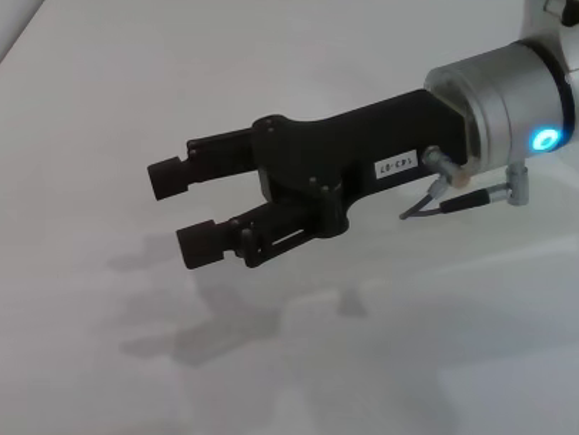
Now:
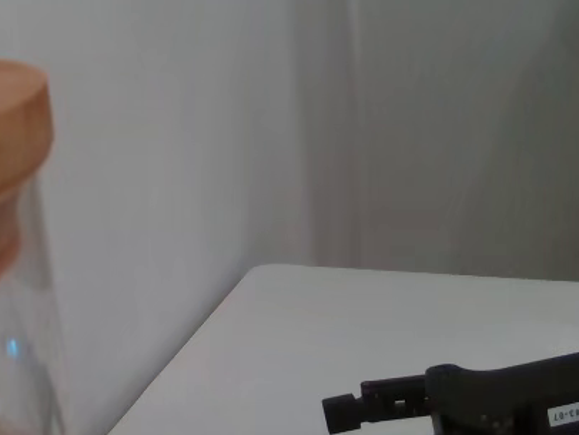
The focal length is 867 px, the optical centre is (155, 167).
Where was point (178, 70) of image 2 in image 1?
out of view
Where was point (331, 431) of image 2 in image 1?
[158, 197]
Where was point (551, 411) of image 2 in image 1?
[377, 164]
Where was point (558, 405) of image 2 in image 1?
[385, 158]
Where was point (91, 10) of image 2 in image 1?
out of view
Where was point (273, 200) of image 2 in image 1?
out of view
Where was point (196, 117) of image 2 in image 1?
out of view
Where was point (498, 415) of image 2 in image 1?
[327, 176]
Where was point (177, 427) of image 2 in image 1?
out of view
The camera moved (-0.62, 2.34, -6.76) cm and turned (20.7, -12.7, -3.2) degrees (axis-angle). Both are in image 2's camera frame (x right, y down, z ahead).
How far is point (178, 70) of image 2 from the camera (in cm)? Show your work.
Match in image 1: out of view, so can't triangulate
Estimated depth ~ 70.7 cm
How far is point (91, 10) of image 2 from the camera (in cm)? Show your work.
Match in image 1: out of view, so can't triangulate
Estimated depth ~ 57.8 cm
